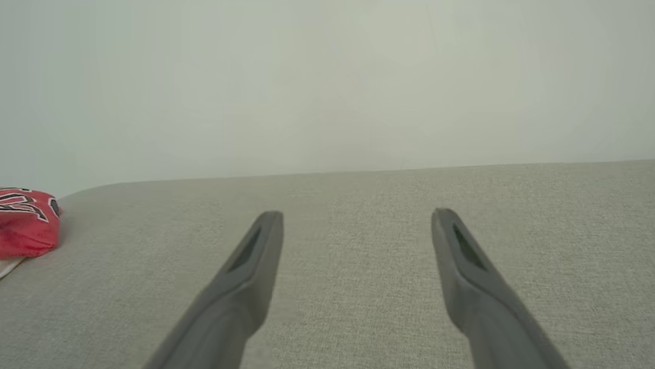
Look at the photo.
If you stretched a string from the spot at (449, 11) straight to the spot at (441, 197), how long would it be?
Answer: 0.29 meters
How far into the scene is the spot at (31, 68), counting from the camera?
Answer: 0.79 meters
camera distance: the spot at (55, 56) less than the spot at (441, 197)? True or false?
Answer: False
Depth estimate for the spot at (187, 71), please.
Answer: 0.68 meters
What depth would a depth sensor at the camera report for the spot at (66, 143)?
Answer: 0.85 meters
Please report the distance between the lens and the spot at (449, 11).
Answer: 0.50 meters
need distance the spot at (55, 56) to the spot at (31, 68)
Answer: 0.08 meters
